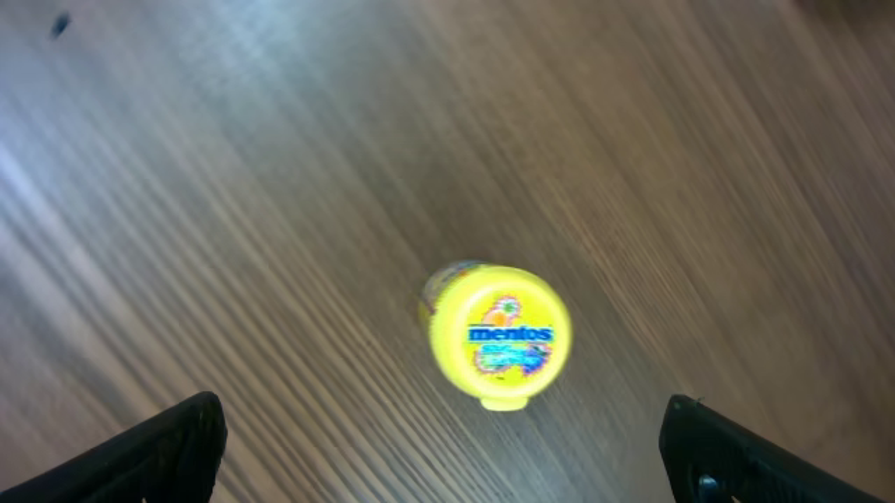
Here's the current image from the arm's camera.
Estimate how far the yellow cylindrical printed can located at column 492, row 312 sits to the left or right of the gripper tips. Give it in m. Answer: right by 0.019 m
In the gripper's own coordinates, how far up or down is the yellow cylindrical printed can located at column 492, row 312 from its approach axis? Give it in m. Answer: down by 0.025 m
